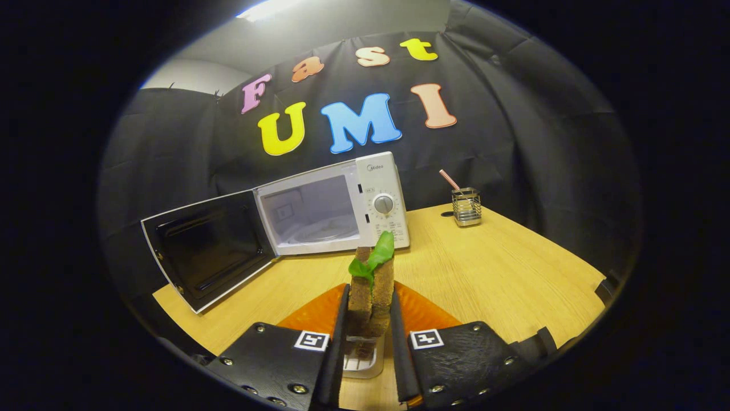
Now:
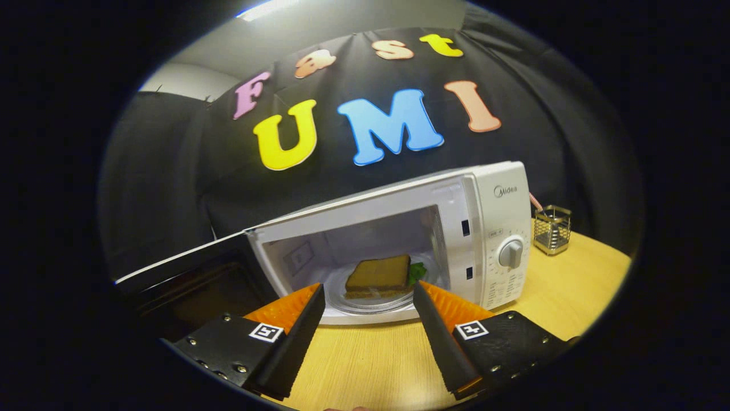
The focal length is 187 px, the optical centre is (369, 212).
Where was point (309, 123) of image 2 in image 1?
[299, 120]
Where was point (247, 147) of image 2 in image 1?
[252, 136]
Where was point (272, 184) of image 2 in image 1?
[270, 166]
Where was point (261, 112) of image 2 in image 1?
[264, 109]
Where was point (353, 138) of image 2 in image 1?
[331, 133]
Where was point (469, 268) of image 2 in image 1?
[366, 215]
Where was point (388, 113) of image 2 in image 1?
[358, 113]
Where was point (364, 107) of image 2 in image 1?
[341, 109]
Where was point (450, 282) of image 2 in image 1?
[357, 225]
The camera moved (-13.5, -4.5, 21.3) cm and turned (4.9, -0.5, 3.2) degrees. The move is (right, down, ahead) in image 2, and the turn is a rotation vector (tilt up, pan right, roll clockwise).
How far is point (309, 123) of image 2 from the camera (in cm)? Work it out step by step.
Match in image 1: (299, 120)
Lens distortion: too large to triangulate
Depth ≈ 63.5 cm
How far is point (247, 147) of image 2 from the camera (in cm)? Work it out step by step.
Match in image 1: (252, 136)
Lens distortion: too large to triangulate
Depth ≈ 68.4 cm
